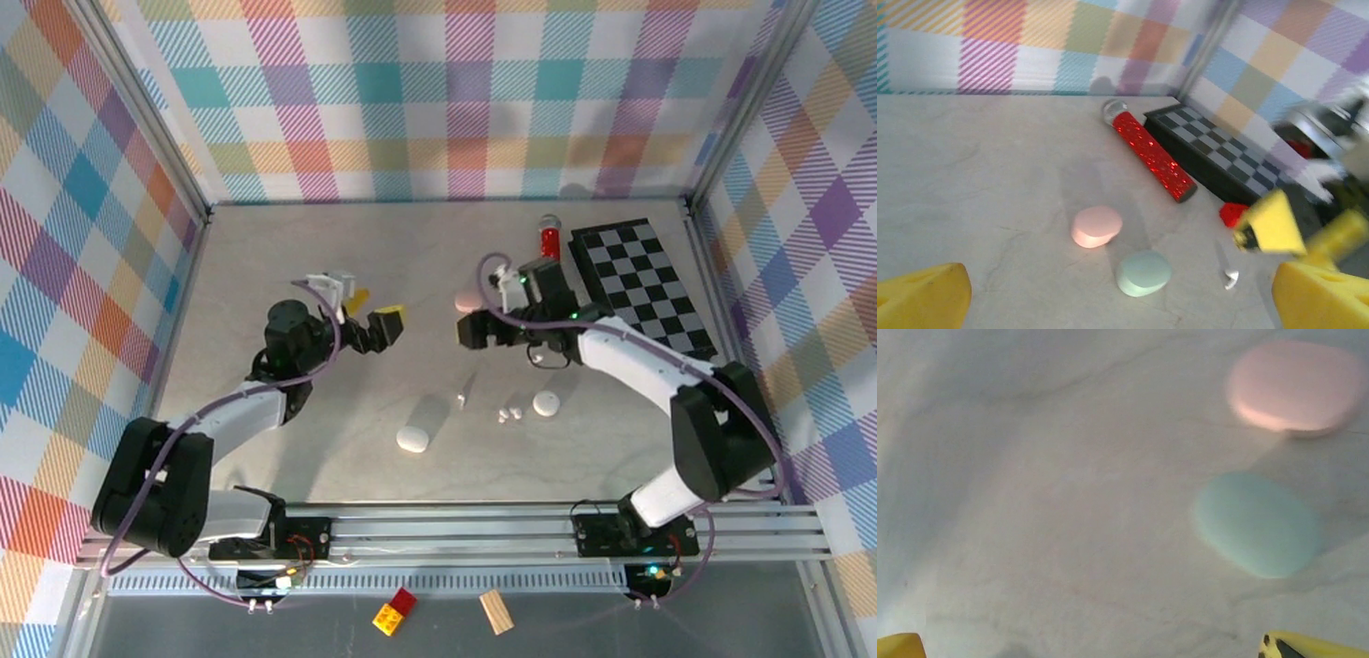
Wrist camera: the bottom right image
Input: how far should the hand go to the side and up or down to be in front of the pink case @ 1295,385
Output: right 10.0 centimetres, up 5.0 centimetres
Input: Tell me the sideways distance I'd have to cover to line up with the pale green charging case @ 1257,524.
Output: right 7.9 centimetres
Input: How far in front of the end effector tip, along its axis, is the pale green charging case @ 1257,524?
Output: approximately 8.3 centimetres
